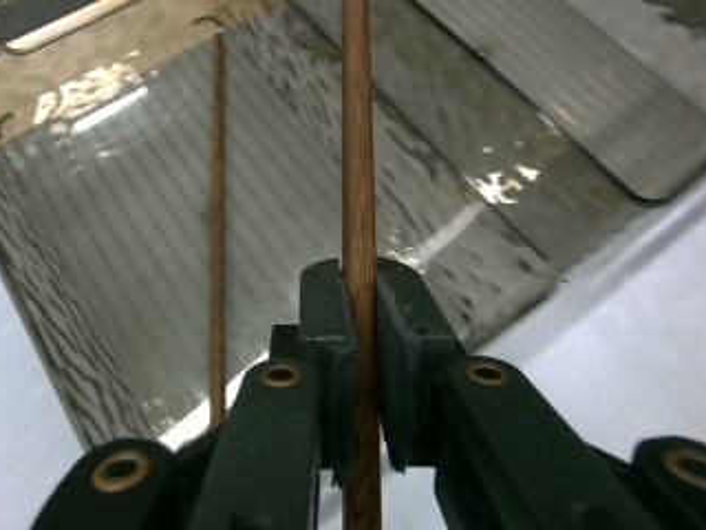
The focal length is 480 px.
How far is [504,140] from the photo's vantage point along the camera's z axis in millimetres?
213

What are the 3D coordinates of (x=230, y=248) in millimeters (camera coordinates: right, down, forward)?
(-62, -8, 238)

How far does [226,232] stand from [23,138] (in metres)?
0.134

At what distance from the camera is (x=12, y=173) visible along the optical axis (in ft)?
0.803

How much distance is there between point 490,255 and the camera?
0.247 metres

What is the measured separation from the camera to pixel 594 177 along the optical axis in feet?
0.606

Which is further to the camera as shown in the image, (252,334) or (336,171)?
(336,171)

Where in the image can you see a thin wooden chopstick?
[356, 142]

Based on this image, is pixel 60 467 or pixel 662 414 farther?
pixel 662 414

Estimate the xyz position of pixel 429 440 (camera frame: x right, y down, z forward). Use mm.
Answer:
(12, 29, 79)

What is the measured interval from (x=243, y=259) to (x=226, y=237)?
16 mm

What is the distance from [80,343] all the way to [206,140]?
5.20 inches

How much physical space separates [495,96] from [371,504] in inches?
6.70

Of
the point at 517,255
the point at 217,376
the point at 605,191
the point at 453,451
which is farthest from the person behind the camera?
the point at 517,255

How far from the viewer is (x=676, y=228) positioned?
0.864 feet

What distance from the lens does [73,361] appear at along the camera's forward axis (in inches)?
6.35

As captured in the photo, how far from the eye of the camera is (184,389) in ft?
0.688

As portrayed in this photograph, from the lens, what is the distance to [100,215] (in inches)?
9.45
